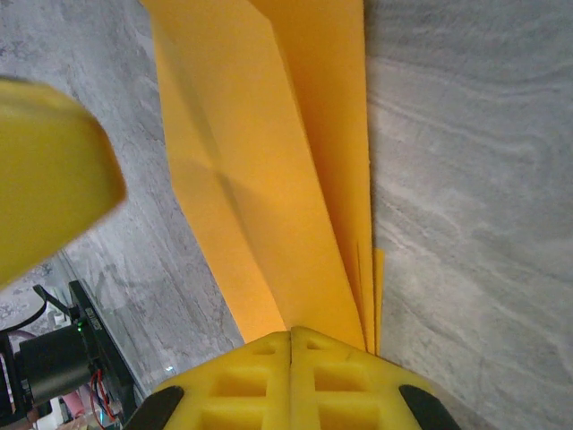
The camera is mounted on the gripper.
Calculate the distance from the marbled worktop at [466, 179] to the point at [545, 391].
3.4 cm
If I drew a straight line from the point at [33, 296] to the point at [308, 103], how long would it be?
71.1 cm
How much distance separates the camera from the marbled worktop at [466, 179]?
5.5 cm
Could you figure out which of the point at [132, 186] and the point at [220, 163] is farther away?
the point at [132, 186]
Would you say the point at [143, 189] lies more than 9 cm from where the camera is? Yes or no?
yes
